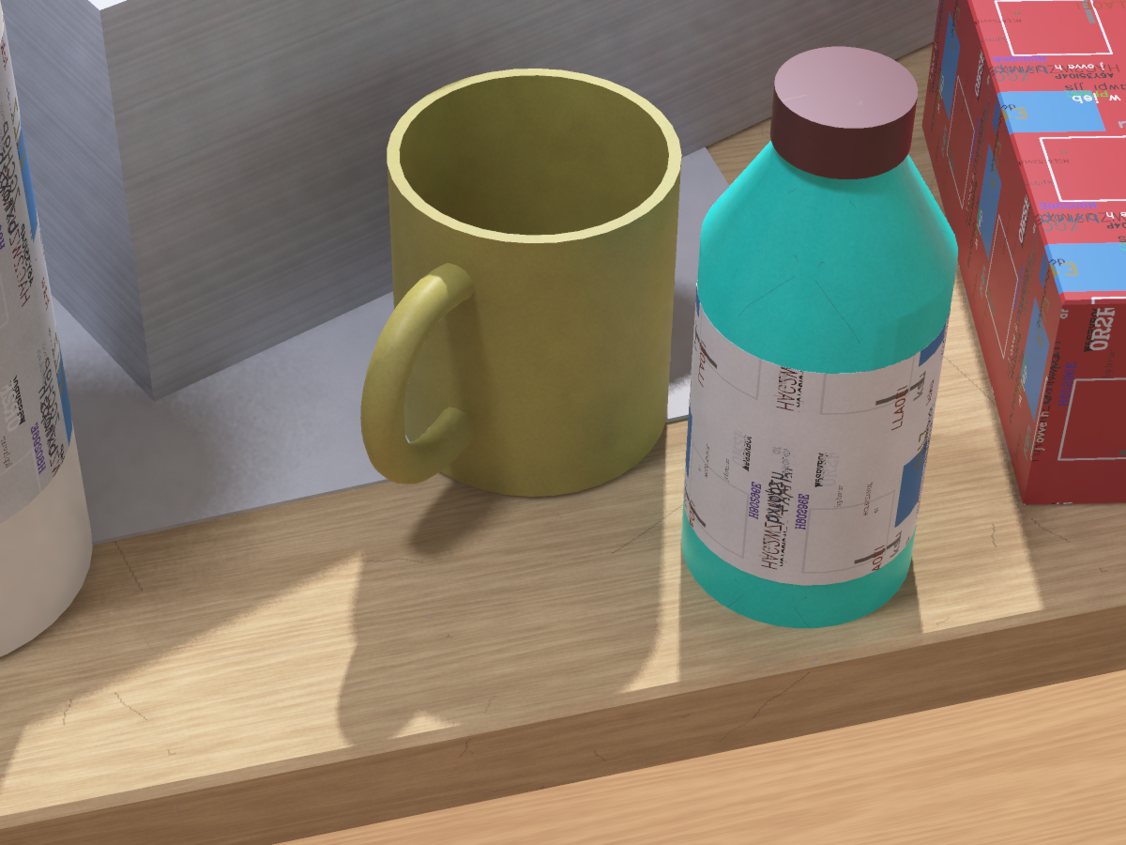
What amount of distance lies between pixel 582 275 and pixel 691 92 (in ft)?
0.508

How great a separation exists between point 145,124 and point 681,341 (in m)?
0.159

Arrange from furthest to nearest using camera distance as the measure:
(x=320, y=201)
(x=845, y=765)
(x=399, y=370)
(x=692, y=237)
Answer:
(x=845, y=765) → (x=692, y=237) → (x=320, y=201) → (x=399, y=370)

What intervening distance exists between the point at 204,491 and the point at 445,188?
98mm

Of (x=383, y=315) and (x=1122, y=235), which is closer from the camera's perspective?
(x=1122, y=235)

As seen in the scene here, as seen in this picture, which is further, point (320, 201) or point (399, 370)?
point (320, 201)

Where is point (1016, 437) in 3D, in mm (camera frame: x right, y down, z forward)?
(115, 4, 609)

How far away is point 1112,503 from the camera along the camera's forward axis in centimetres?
60.6

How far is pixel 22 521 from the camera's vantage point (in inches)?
21.39

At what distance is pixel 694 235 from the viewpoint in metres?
0.683

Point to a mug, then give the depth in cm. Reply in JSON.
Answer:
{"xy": [525, 312], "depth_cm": 56.3}

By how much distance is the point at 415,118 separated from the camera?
0.585 m

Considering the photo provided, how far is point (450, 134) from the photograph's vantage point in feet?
1.973

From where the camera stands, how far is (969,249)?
2.166ft

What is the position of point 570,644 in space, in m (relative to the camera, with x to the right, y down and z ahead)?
(0.002, 0.053, 0.568)

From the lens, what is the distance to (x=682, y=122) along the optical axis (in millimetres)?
701

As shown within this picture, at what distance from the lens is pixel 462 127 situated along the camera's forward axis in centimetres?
60.2

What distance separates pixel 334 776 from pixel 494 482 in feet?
0.304
